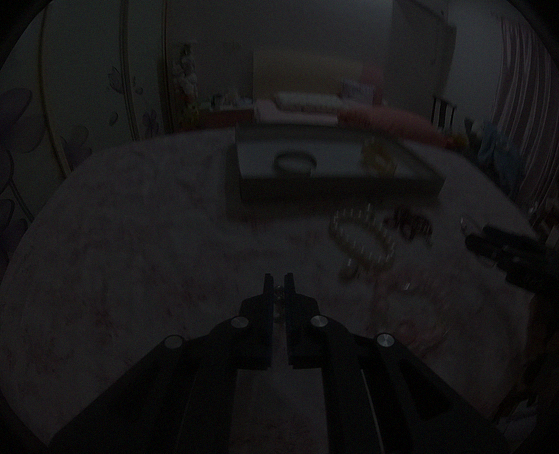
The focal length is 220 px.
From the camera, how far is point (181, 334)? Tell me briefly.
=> Depth: 5.0 inches.
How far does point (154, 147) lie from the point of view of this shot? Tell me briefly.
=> 14.3 inches.
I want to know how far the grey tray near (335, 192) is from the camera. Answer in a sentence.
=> The depth is 9.8 inches.
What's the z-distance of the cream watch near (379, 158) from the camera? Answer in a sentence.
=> I'd say 12.9 inches.
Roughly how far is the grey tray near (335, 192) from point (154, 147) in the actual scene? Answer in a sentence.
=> The distance is about 14.3 inches.
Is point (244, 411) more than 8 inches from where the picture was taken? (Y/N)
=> N.
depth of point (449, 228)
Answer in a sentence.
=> It's about 9.1 inches away.
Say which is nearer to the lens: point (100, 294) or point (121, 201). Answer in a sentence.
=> Point (100, 294) is in front.
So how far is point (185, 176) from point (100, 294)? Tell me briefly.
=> Roughly 7.7 inches.
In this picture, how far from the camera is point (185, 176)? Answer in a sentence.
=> The camera is 10.9 inches from point (185, 176).
